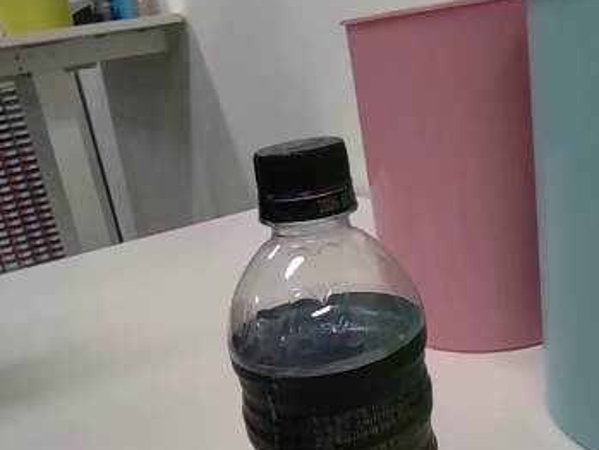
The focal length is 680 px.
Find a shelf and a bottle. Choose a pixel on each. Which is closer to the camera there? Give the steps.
Shelf: at (47, 48), depth ≈ 141.9 cm
Bottle: at (337, 411), depth ≈ 21.2 cm
Comparison: 21.2 < 141.9
Closer: bottle
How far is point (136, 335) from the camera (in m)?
0.587
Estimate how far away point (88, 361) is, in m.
0.550
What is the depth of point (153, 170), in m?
2.256
